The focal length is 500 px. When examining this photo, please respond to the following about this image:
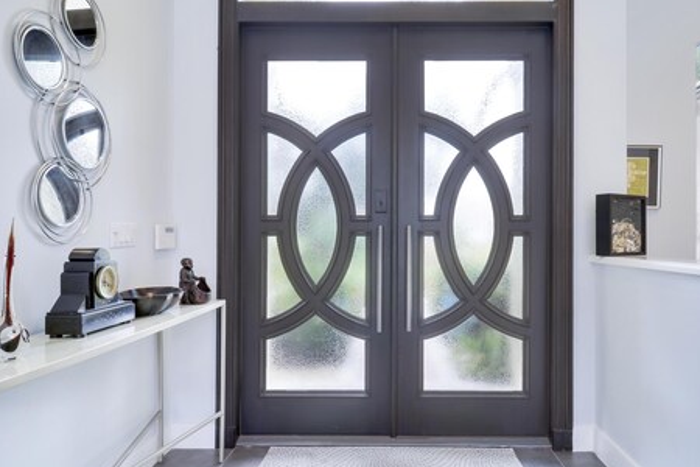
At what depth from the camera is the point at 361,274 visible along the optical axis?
9.05 ft

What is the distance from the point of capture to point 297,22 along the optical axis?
278cm

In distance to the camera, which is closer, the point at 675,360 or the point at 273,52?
the point at 675,360

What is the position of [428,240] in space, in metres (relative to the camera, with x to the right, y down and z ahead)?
(0.43, 0.04, 2.73)

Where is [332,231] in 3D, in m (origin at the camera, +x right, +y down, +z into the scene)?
(-0.09, -0.01, 2.77)

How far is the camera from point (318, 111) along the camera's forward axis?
2804mm

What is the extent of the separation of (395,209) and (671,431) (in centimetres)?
162

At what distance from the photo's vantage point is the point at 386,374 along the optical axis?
2710mm

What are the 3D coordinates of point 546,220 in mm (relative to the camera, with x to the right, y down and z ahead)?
(1070, -70, 2664)

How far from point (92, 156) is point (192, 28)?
3.49ft

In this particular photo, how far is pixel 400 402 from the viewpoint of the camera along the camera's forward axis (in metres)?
2.69

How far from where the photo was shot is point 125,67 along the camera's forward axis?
2341 millimetres

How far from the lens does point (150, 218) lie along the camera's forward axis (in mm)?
2523

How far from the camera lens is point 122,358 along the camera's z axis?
2244mm

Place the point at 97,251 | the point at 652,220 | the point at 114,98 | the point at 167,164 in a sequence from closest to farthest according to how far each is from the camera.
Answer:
the point at 97,251, the point at 114,98, the point at 167,164, the point at 652,220

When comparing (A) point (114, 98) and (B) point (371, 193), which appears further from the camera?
(B) point (371, 193)

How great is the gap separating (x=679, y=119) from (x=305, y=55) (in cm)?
256

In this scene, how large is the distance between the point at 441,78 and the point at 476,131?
1.14 ft

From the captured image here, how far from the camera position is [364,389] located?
2.72 meters

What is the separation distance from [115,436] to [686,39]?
163 inches

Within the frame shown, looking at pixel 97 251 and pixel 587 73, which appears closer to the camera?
pixel 97 251

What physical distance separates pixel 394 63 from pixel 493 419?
2.01 metres

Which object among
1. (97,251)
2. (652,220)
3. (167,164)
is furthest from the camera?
(652,220)
